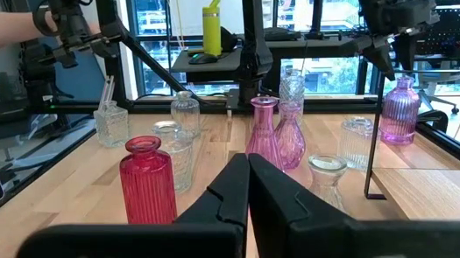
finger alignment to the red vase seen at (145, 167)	Left 9 cm, down 9 cm.
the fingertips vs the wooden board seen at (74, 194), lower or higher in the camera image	Higher.
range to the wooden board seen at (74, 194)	43 cm.
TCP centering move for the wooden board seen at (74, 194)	Left 24 cm, down 21 cm.
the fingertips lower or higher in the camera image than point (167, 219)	Higher.
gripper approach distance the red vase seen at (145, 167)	14 cm.
